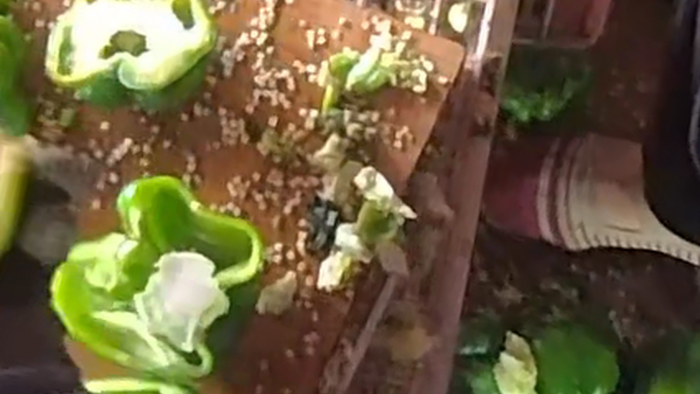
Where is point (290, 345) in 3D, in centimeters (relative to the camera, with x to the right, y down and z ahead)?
(-2.8, 7.0, 44.6)

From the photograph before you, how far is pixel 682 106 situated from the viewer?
58.8 cm

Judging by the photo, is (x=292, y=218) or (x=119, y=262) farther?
(x=292, y=218)

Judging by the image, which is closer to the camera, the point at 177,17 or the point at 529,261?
the point at 177,17

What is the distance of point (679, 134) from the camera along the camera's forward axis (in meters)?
0.60

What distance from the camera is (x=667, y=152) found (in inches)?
23.91

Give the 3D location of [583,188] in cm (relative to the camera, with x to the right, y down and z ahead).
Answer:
(17.7, -0.6, 71.2)

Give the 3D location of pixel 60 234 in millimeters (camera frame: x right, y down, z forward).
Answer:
(-84, 11, 273)

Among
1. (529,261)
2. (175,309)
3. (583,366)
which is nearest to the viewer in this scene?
(175,309)

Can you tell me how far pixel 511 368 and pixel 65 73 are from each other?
0.38 m

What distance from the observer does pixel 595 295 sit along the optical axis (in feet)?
2.43

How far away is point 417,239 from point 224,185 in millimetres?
101

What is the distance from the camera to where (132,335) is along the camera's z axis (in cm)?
42.0

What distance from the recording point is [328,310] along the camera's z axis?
453mm

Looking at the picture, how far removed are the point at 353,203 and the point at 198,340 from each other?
101mm

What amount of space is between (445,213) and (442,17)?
115 mm

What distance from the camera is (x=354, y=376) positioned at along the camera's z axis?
1.541 ft

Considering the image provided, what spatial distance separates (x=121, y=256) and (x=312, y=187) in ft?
0.33

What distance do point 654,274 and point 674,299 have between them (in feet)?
0.08

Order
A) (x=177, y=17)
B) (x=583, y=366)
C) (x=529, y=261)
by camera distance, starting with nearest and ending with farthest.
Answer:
(x=177, y=17) → (x=583, y=366) → (x=529, y=261)

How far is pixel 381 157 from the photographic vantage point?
473 millimetres

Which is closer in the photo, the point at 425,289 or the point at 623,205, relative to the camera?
the point at 425,289

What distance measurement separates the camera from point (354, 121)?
0.47 metres
